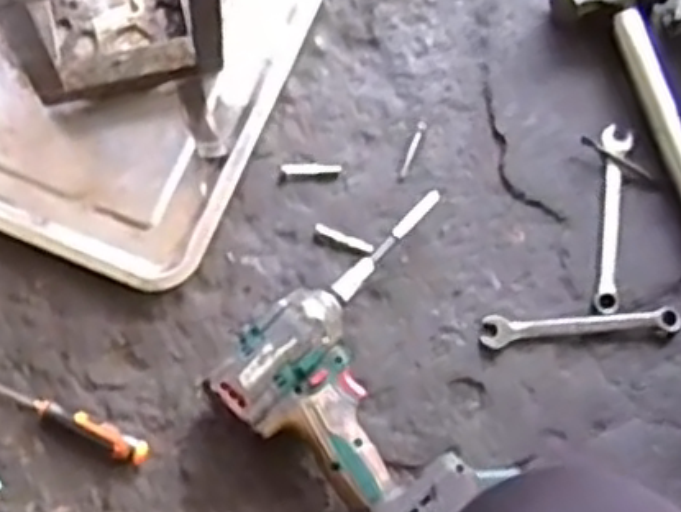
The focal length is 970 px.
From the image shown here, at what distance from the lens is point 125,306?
31.15 inches

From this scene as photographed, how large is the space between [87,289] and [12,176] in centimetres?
11.8

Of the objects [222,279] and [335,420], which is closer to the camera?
[335,420]

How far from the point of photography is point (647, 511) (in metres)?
0.51

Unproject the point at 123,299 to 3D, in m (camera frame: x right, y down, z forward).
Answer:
(-0.180, 0.036, 0.792)

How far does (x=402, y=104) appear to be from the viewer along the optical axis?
846mm

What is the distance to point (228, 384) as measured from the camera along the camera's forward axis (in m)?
0.71

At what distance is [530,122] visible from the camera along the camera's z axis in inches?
33.14

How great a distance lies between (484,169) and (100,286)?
0.34 meters

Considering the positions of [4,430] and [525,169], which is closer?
[4,430]

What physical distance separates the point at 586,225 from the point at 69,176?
17.09 inches

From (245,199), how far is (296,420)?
19.9 centimetres

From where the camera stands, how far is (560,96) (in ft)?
2.78

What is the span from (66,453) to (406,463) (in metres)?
0.27

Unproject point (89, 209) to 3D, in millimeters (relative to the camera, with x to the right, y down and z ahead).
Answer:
(-211, -40, 803)

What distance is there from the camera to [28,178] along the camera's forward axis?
809mm

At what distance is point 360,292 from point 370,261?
0.121 feet

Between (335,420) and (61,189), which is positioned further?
(61,189)

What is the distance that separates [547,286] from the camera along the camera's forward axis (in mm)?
808

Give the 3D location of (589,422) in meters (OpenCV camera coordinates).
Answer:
(0.195, 0.131, 0.775)

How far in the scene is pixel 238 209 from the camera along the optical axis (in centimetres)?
80.9
